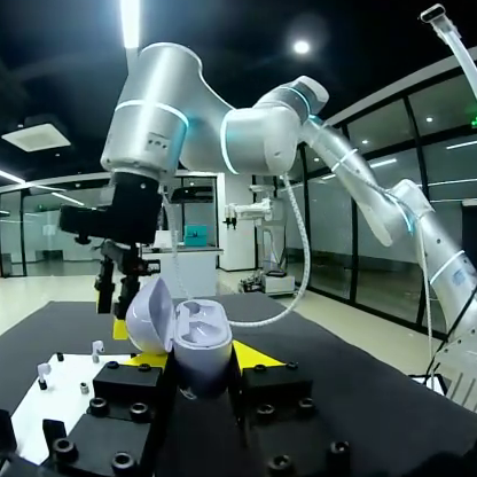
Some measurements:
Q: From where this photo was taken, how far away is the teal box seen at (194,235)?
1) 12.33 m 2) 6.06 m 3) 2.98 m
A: 3
